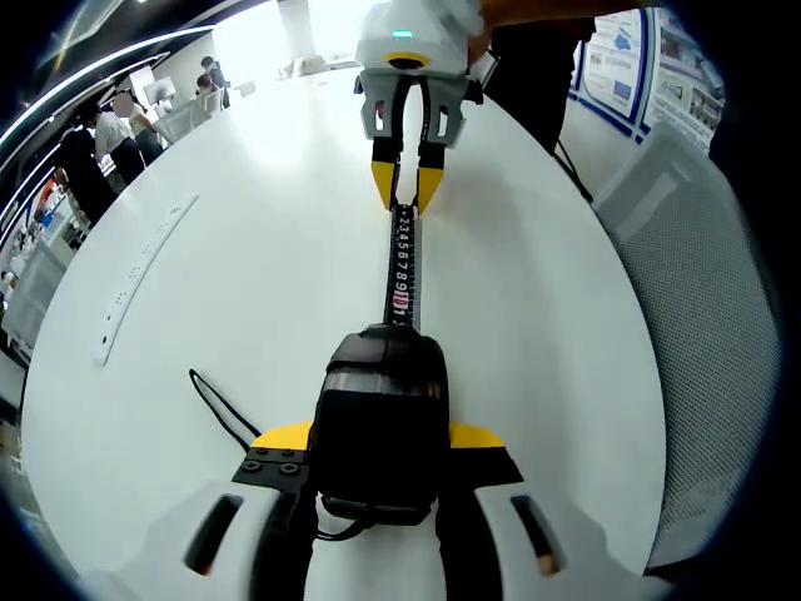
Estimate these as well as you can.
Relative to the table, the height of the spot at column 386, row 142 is 7 cm.
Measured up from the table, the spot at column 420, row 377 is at 8 cm.
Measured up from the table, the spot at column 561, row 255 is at 0 cm.
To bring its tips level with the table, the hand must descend 3 cm.
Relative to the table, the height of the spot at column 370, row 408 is 8 cm.
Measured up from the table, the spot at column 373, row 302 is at 0 cm.
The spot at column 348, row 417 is 8 cm above the table.
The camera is 16 cm above the table.
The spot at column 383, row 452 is 8 cm above the table.
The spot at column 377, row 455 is 8 cm above the table.
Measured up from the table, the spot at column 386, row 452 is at 8 cm.
